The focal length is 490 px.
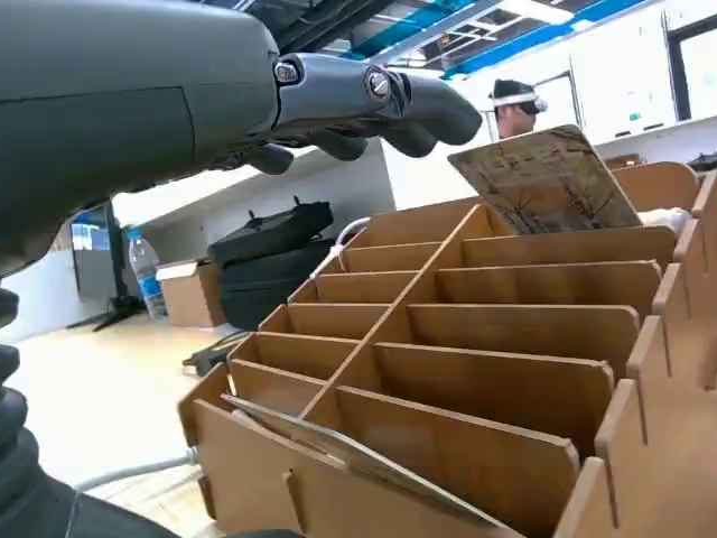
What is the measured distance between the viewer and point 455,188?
24.71 inches

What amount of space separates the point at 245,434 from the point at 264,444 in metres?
0.02

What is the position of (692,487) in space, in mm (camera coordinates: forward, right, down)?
(167, 113, 74)

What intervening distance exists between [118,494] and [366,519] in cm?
24.5

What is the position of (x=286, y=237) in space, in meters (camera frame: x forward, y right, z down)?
(0.764, -0.114, -0.050)

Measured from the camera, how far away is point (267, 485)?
20.3cm

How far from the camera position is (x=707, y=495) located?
177 mm

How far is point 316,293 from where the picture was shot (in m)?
0.31

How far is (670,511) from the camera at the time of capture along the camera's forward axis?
15.0 cm

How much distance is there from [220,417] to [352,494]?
0.10 meters

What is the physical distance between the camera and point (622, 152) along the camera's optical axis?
7.699 feet

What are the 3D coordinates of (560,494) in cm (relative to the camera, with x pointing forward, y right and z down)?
(13.0, 5.4, 6.0)

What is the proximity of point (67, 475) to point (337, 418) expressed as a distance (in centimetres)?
29.1

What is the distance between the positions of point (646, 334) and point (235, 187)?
84.0 cm

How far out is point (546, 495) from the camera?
0.13 m

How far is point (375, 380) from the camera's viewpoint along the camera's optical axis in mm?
208

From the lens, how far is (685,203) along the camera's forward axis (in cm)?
20.6
